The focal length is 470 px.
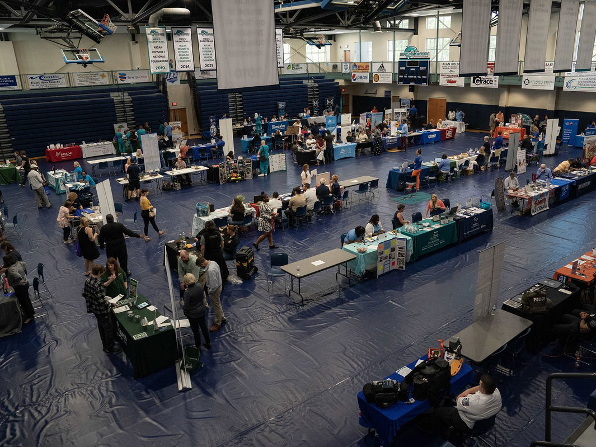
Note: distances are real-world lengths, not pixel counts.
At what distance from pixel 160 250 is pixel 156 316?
4.70 m

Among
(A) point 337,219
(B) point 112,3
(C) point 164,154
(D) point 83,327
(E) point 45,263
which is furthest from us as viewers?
(C) point 164,154

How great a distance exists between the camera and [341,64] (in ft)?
118

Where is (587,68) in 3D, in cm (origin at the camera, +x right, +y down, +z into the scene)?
(869, -465, 1398)

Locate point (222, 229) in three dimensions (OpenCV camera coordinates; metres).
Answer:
(-1.90, 0.14, 11.80)

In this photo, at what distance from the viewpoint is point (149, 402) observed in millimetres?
6800

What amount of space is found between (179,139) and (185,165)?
251 inches

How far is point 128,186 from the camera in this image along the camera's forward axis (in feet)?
54.6

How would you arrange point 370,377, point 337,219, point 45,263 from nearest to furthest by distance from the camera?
point 370,377
point 45,263
point 337,219

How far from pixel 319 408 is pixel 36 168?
14.1 metres

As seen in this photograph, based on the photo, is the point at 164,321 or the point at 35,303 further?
the point at 35,303

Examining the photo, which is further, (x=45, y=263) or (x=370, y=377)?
(x=45, y=263)

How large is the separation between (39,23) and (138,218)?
36.1ft

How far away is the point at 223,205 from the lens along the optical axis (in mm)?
15885

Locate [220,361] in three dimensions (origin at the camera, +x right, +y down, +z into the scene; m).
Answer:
(-1.28, 2.27, 7.68)

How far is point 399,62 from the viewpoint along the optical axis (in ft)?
85.1

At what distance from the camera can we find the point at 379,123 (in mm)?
27157

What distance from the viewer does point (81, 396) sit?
6.95 m

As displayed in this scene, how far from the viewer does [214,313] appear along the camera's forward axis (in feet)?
29.7

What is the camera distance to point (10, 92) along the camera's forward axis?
80.2ft

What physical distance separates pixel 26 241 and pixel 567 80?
2486 centimetres

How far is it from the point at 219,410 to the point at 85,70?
1077 inches

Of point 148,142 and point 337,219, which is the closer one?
point 337,219
